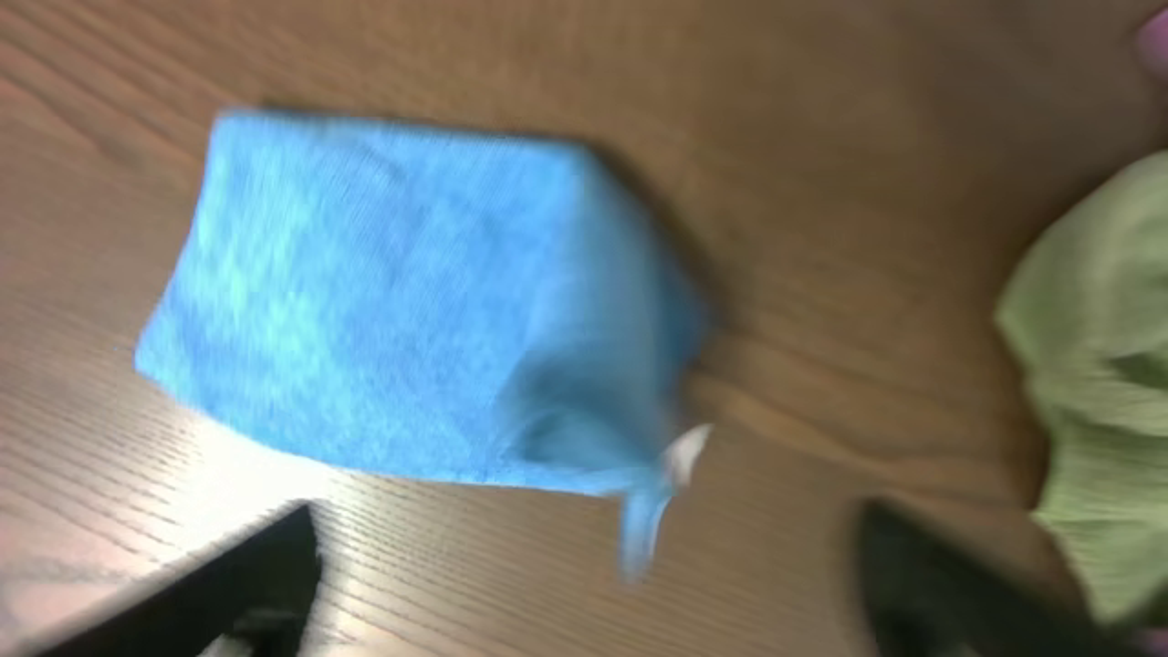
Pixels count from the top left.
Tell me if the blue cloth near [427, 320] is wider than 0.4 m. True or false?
False.

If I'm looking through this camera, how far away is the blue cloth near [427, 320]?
About 29.2 cm.

